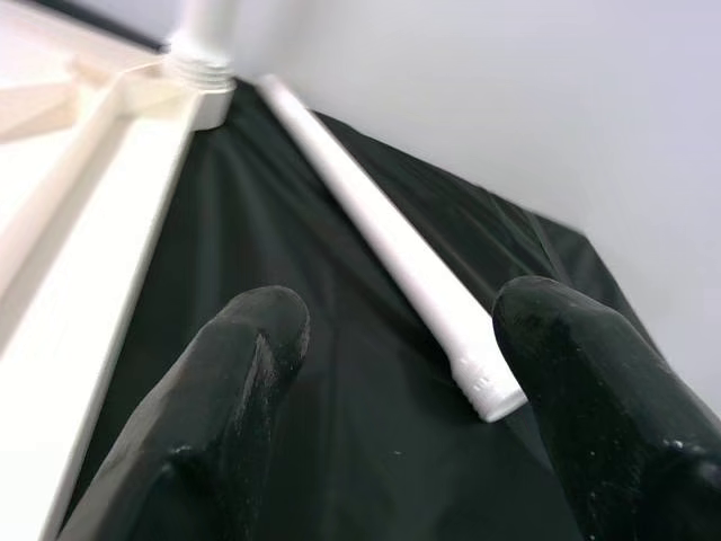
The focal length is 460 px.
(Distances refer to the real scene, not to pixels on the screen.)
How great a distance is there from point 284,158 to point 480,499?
0.937ft

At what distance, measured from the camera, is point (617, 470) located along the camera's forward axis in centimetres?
6.0

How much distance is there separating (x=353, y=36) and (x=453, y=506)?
39.8 cm

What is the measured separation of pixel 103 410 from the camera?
0.542 feet

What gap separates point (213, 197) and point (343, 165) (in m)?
0.112

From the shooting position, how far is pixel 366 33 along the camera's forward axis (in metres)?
0.426

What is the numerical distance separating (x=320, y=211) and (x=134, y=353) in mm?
181

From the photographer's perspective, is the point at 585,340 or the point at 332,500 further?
the point at 332,500

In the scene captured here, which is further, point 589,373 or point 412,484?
point 412,484

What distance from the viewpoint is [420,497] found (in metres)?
0.196

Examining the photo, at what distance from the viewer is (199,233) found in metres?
0.264

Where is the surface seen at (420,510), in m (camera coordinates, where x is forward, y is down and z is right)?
(0.192, 0.102, 0.023)

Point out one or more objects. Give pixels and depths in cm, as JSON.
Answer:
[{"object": "leg", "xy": [382, 248], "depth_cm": 32.0}]

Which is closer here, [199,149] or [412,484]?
[412,484]

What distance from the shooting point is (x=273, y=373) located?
0.248 ft

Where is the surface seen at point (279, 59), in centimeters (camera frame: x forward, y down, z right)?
(43.8, -20.2, -8.4)

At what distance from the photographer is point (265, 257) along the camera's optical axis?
27.4 cm

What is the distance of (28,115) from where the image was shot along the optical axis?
25.9 cm
